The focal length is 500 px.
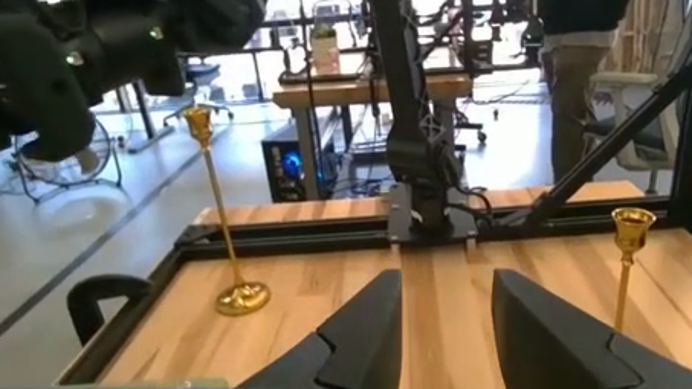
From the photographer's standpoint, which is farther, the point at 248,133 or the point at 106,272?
the point at 248,133

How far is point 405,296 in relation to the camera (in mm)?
624

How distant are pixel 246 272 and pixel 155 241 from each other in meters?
2.29

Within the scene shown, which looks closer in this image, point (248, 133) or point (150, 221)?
point (150, 221)

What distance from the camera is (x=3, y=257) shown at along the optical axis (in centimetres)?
291.1

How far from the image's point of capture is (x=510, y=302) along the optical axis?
8.6 cm

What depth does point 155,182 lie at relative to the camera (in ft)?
12.32

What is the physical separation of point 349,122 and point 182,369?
8.918ft

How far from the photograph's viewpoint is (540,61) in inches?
80.63

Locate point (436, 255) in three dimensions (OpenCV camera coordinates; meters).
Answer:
(0.133, 0.089, 0.708)

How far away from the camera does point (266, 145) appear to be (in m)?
2.72

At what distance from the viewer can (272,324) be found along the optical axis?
60.8 centimetres

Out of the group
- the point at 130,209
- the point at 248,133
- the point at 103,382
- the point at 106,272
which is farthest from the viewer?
the point at 248,133

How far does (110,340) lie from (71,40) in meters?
0.39

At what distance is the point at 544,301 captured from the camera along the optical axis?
82mm

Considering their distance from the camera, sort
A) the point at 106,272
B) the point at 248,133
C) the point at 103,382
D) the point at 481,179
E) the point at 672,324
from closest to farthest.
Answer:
1. the point at 672,324
2. the point at 103,382
3. the point at 106,272
4. the point at 481,179
5. the point at 248,133

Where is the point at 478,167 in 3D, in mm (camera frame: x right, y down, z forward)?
(854, -175, 3090)

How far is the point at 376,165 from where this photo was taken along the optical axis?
121.17 inches

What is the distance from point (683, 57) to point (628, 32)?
1.93 m

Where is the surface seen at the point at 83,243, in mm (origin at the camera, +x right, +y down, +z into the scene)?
(-1458, 278, 2950)

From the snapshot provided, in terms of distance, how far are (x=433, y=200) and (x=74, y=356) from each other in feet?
6.00

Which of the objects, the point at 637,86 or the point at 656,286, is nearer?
the point at 656,286

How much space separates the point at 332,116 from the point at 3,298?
1853mm
